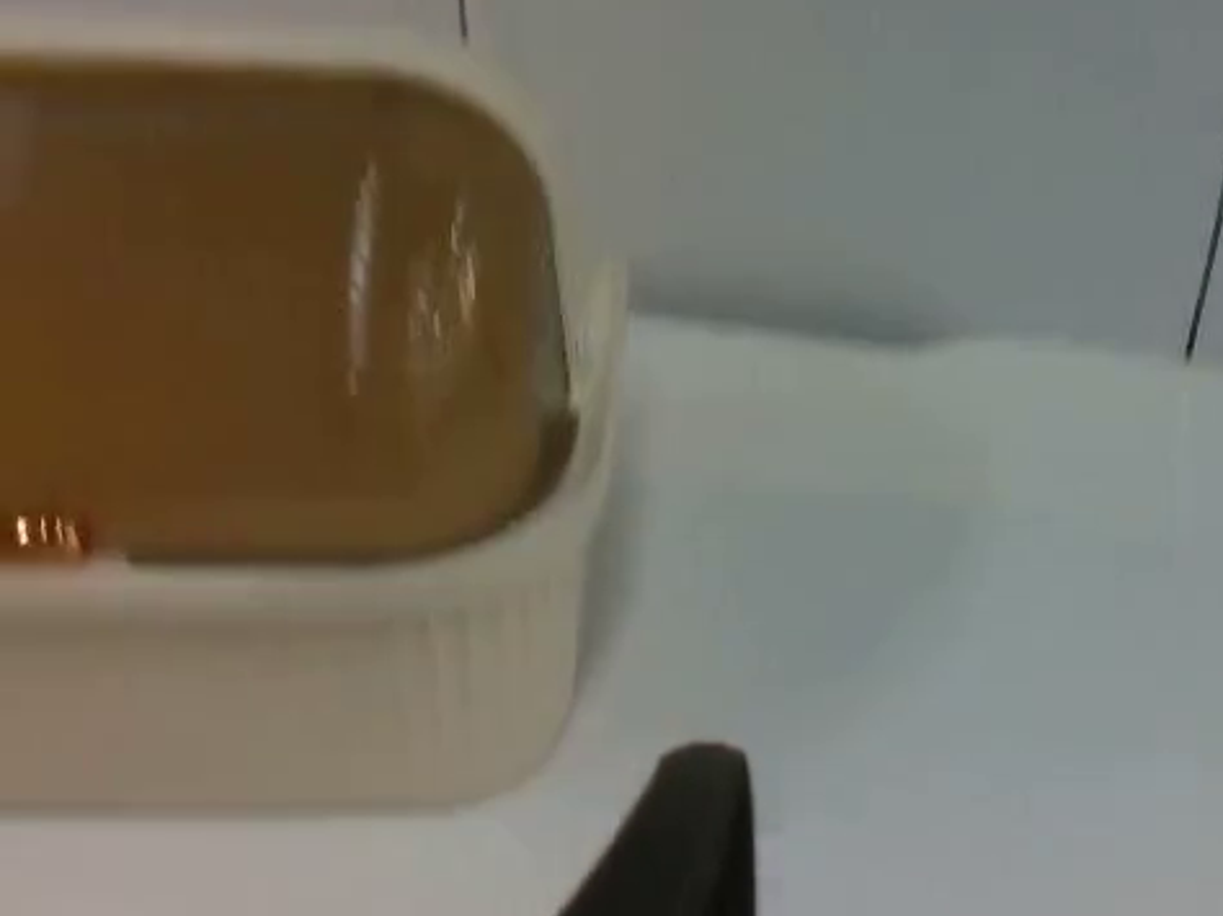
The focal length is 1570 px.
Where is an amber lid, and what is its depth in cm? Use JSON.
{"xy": [285, 305], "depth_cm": 50.6}
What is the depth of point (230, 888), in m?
0.55
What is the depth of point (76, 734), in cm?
53.5
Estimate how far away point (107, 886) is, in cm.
54.8
